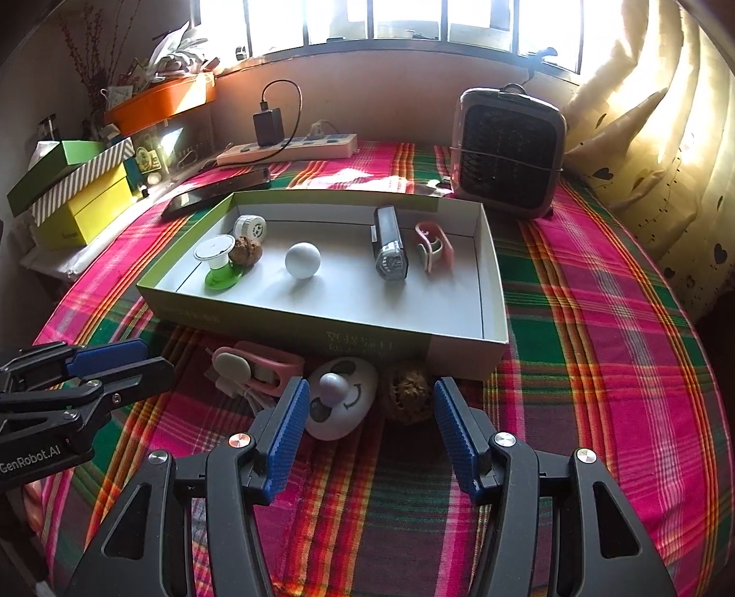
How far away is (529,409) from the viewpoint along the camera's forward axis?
0.13 meters

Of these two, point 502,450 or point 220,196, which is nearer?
point 502,450

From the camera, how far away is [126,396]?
9.3cm

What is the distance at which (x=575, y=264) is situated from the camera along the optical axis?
0.23m

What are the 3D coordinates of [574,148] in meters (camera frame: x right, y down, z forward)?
(0.362, -0.269, 0.364)

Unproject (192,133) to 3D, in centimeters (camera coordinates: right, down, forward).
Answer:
(-39.3, -37.7, 49.0)

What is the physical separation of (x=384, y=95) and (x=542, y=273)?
47.0cm

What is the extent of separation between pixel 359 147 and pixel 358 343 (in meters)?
0.45

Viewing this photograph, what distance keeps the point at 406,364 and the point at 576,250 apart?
0.782ft

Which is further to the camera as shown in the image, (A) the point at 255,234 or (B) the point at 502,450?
(A) the point at 255,234

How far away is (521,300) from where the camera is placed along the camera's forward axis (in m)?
0.19

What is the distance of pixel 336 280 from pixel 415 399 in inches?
4.51

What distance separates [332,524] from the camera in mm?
99

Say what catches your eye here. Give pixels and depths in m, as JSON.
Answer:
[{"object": "pink watch", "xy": [435, 244], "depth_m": 0.217}, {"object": "pink fan heater", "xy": [511, 152], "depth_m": 0.233}, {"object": "walnut", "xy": [246, 251], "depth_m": 0.210}, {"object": "open cardboard box", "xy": [489, 296], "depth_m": 0.169}, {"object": "white smiley-face gadget", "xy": [343, 400], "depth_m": 0.122}, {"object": "white knob", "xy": [303, 261], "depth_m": 0.199}]

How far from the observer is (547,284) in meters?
0.21

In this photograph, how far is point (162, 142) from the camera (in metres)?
0.42

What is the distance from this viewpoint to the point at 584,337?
16.5 cm

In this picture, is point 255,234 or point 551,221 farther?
point 551,221
